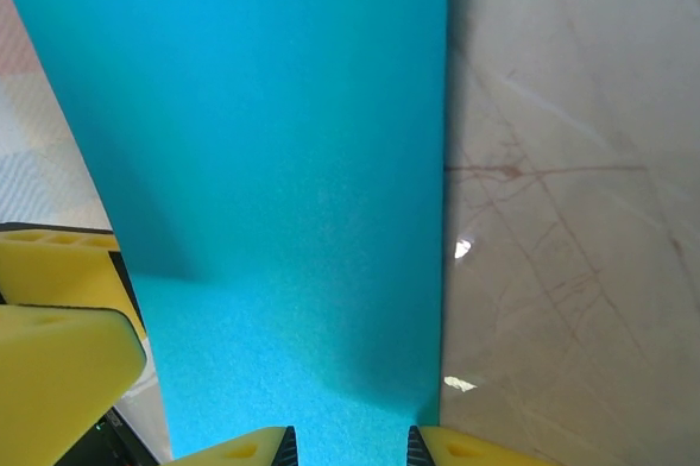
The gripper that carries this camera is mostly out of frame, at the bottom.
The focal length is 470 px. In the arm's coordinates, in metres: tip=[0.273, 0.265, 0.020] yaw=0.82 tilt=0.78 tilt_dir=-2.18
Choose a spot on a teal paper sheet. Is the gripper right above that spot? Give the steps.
Teal paper sheet: pixel (257, 126)
Going straight down, the gripper lands at: (372, 432)
Offset right in the image ≈ -0.023 m
Offset up in the image ≈ 0.060 m
Image right, in the arm's axes = (cos(yaw), sin(yaw)) = (cos(0.82), sin(0.82)) = (0.682, 0.731)
Image up, in the arm's axes = (-sin(yaw), cos(yaw)) = (-0.731, 0.682)
Move = offset right × image right + offset up × image up = -0.023 × (0.682, 0.731) + 0.060 × (-0.731, 0.682) = (-0.060, 0.024) m
Target = tip + move = (0.273, 0.265) + (-0.060, 0.024) = (0.213, 0.289) m
Length of the move = √((-0.060)² + 0.024²) = 0.065 m
Lined up (within 0.02 m)? 0.065 ≥ 0.02, so no
